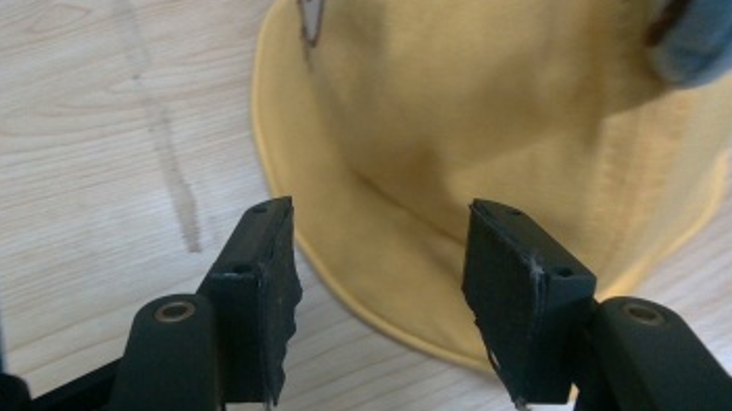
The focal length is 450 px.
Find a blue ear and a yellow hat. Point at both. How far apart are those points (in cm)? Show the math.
Blue ear: pixel (724, 23), depth ≈ 5.7 cm
Yellow hat: pixel (461, 86), depth ≈ 10.1 cm
Difference across the image ≈ 2.2 cm
Depth difference = 10.1 − 5.7 = 4.4 cm
Distance = √(difference across the image² + depth difference²) = √(2.2² + 4.4²) = 4.9 cm
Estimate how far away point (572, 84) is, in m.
0.092
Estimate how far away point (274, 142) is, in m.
0.193
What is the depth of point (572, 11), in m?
0.086
